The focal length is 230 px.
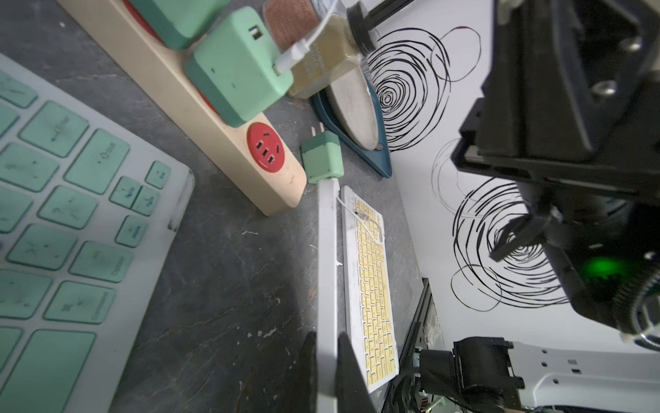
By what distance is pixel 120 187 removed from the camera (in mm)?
115

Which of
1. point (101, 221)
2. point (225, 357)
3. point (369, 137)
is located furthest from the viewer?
point (369, 137)

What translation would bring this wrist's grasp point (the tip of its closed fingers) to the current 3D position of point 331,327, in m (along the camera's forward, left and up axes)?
(-0.018, -0.001, 0.013)

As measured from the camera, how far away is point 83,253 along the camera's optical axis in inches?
3.93

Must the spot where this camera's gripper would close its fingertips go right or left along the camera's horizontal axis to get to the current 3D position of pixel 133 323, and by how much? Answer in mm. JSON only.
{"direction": "left", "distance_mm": 92}

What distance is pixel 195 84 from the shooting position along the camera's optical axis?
133mm

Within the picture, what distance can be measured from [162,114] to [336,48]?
0.168 meters

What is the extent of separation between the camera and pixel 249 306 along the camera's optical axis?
0.166 meters

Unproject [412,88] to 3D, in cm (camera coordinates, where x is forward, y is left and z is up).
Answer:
(65.6, -24.2, 31.9)

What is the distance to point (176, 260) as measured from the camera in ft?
0.436

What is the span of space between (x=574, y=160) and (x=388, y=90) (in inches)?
26.28

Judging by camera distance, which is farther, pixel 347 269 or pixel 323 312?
pixel 347 269

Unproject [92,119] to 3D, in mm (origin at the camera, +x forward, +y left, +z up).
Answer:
(113, 116, 41)

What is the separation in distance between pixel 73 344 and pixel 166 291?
38mm

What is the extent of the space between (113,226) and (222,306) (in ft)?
0.238

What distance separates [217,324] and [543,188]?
0.212 metres

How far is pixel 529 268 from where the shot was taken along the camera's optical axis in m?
0.570

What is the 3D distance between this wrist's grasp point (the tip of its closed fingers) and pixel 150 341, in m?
0.091

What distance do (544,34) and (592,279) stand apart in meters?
0.187

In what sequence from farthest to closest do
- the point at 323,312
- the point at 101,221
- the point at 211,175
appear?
the point at 211,175 > the point at 101,221 > the point at 323,312

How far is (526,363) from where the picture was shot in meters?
0.313

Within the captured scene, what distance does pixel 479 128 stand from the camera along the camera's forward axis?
127 mm

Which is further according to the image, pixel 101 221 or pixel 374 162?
pixel 374 162

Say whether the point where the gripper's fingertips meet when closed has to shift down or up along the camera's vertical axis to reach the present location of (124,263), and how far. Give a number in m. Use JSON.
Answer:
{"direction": "up", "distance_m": 0.026}

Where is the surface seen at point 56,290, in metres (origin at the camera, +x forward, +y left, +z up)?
(0.092, 0.108, -0.030)

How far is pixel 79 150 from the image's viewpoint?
107 millimetres
